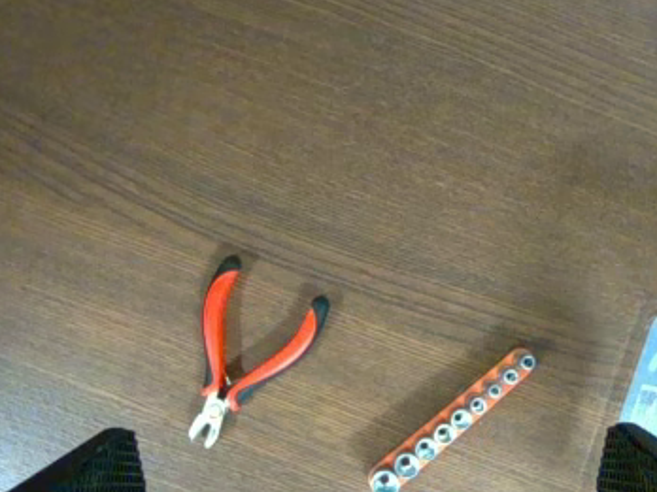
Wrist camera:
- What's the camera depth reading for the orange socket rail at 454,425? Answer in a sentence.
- It's 35.8 cm away.
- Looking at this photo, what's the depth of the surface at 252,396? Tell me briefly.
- 37.0 cm, roughly.
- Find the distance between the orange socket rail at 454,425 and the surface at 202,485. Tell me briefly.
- Straight line: 15.1 cm.
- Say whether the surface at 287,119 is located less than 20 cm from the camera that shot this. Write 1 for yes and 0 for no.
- 0
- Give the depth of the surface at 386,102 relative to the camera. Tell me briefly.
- 39.0 cm, roughly.
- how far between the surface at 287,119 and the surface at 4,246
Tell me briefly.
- ~18.9 cm
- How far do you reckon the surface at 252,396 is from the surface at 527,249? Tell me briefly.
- Best guess: 19.1 cm.
